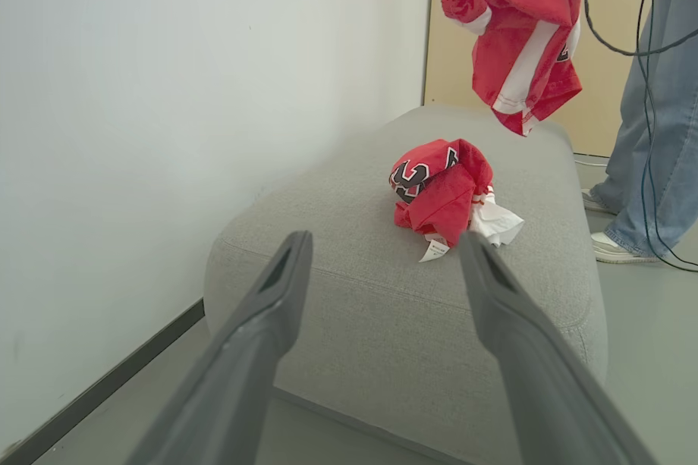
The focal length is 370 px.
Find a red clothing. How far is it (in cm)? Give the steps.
Location: (439, 179)
Opposite edges: (419, 233), (457, 140)
Size in the image = sqrt((457 - 419)**2 + (233 - 140)**2) = 100 px
Real size ~ 12.6 cm
Distance = focal length * real size / size in the image = 370 * 12.6 / 100 = 46.6 cm
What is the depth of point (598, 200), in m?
1.390
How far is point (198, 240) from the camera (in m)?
0.852
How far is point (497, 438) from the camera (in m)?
0.461
